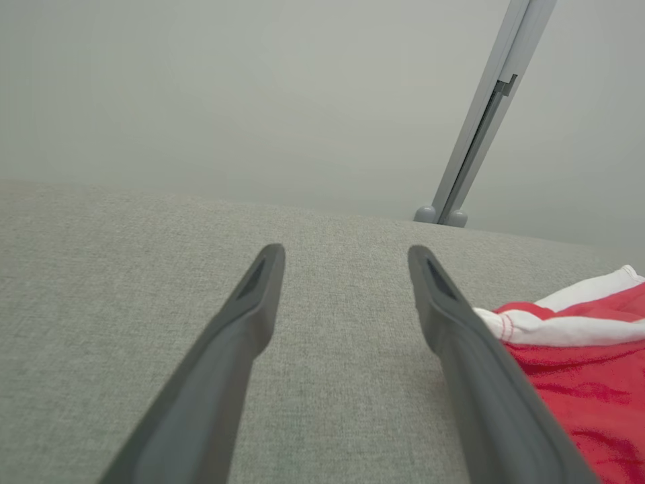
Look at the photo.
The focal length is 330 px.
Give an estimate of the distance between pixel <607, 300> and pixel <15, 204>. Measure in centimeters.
50.2 centimeters
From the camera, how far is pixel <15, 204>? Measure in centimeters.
28.7 centimeters
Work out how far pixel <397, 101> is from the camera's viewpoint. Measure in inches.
20.6 inches
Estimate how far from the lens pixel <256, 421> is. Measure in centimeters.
15.8 centimeters
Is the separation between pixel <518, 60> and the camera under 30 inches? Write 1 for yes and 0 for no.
1
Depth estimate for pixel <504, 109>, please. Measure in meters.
0.524 meters
